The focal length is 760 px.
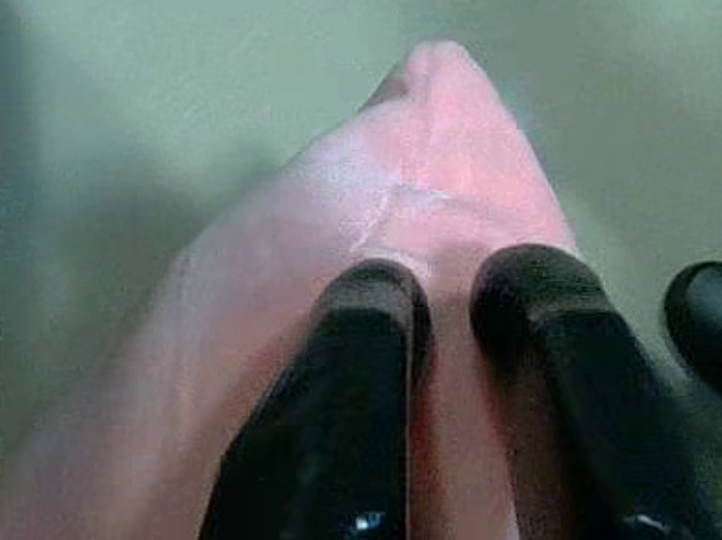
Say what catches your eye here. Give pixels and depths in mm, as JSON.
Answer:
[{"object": "pink fabric", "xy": [435, 145], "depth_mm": 146}]

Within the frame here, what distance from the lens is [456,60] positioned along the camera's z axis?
0.161m

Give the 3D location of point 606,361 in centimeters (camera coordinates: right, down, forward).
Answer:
(2.2, 0.8, 6.7)

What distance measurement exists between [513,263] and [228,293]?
0.054m

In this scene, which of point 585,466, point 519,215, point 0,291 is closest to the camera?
point 585,466

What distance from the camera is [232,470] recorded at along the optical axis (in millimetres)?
64

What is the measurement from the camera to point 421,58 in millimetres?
161

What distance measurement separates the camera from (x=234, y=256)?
132mm

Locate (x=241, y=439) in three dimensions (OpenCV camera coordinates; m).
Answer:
(-0.010, 0.014, 0.066)

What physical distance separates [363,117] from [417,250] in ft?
0.141

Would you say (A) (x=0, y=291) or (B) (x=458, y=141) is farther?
(A) (x=0, y=291)

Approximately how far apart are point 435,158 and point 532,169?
2.0 cm

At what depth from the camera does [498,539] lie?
8.9 cm

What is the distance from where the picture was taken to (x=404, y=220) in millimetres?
131

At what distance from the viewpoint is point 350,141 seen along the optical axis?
148mm

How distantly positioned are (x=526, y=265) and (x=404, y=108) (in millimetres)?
72

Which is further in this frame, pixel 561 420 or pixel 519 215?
pixel 519 215

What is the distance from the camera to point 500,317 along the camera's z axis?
0.087 meters
